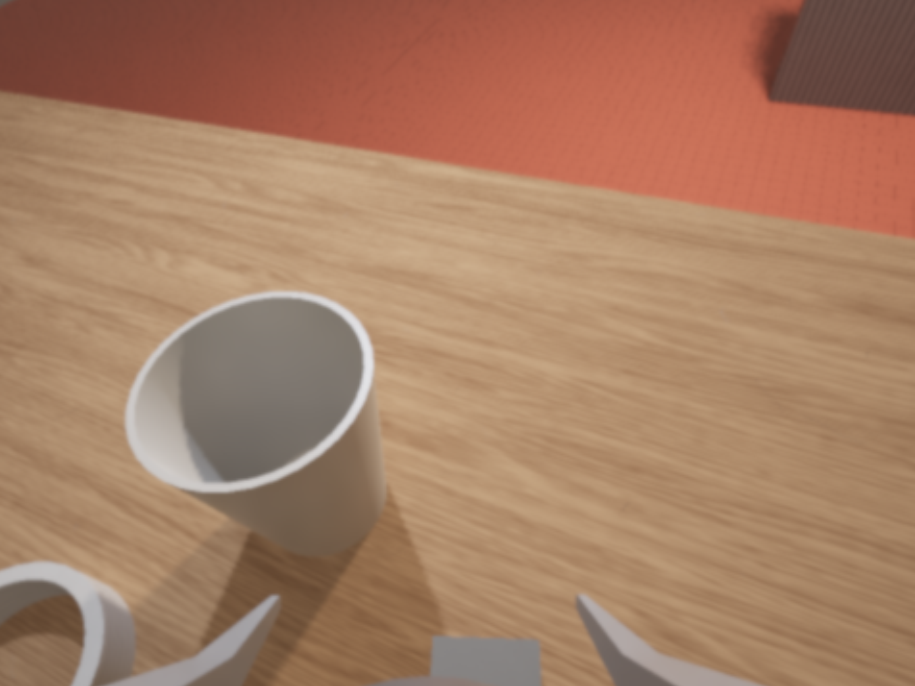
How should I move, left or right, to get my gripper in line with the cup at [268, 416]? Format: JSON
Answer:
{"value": "left"}
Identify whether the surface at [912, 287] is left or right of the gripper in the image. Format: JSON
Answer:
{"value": "right"}
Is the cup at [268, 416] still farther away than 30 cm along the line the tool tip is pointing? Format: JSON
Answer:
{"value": false}
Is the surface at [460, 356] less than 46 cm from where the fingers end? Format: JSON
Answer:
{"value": true}
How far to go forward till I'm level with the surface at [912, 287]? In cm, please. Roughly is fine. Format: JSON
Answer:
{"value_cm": 16}
